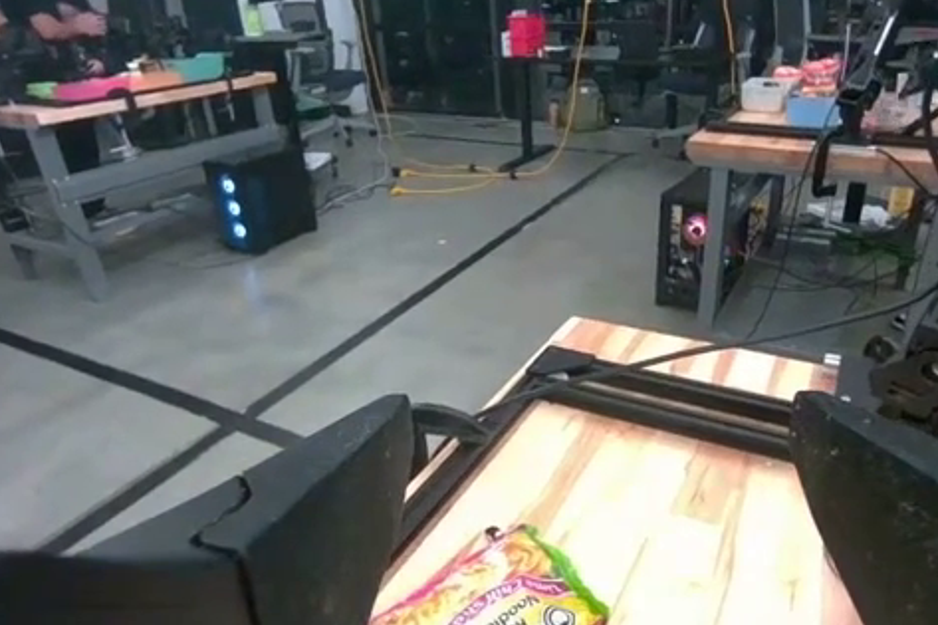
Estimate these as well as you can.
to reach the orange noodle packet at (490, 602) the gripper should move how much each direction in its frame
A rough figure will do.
Left: 53 mm, then down: 277 mm, then forward: 241 mm.
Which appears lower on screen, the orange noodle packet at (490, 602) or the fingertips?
The orange noodle packet at (490, 602).
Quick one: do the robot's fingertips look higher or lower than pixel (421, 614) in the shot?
Higher.
